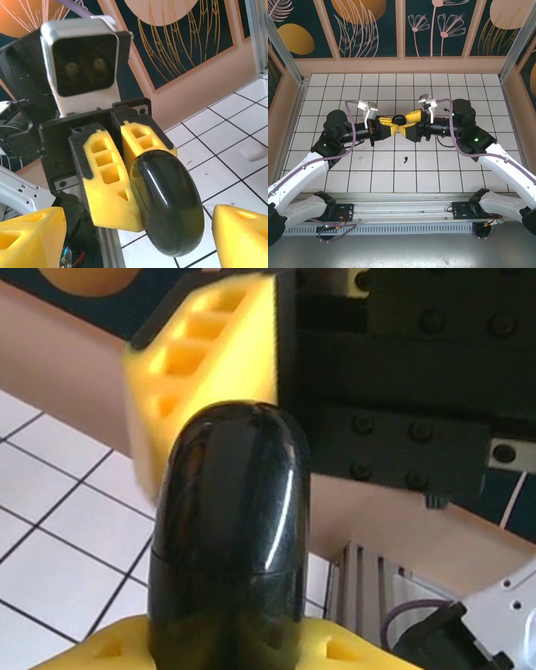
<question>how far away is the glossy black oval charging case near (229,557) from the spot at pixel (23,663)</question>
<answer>17.0 inches</answer>
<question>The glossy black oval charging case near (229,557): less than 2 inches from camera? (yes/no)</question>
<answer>no</answer>
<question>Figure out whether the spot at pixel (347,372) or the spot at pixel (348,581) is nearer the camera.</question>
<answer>the spot at pixel (347,372)</answer>
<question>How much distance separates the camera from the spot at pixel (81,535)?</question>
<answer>22.9 inches</answer>
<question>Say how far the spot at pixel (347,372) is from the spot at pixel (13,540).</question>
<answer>17.8 inches</answer>
